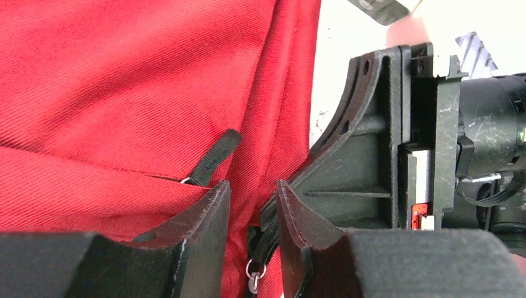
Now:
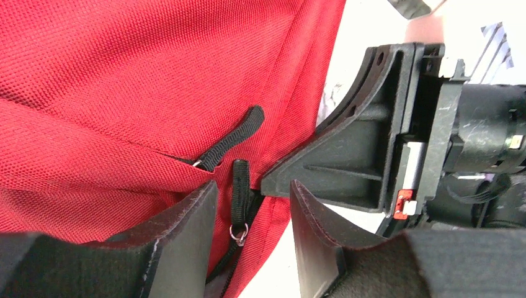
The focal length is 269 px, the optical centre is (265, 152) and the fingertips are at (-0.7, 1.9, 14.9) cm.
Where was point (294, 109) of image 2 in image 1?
[283, 133]
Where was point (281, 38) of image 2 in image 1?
[251, 71]
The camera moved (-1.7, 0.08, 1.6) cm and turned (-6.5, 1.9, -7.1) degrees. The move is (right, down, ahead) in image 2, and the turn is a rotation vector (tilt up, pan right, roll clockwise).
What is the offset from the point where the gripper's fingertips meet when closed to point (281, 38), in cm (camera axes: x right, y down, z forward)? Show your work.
In image 1: (251, 71)
Lens distortion: small
With the camera's turn undone = (251, 71) rotated by (6.5, -1.9, 7.1) degrees = (254, 35)
Parallax in x = 254 − 281 = -27 px
Pixels from centre = 254 − 265 = -11 px
Depth = (focal length × move right − pixels from centre × move ahead) / parallax = (269 × (-1.7) − (-11) × 1.6) / (-27) = (-457.3 − (-17.6)) / (-27) = -439.7 / (-27) = 16.3 cm
Right of the camera = (x − centre x) × depth / focal length = (281 − 265) × 16.3 / 269 = 1.0 cm
Down from the camera = (y − centre y) × depth / focal length = (38 − 152) × 16.3 / 269 = -6.9 cm
Offset = (right, down, depth) − fingertips = (1.0, -6.9, 16.3) − (-0.7, 1.9, 14.9) = (1.7, -8.8, 1.4) cm
Between the fingers? no
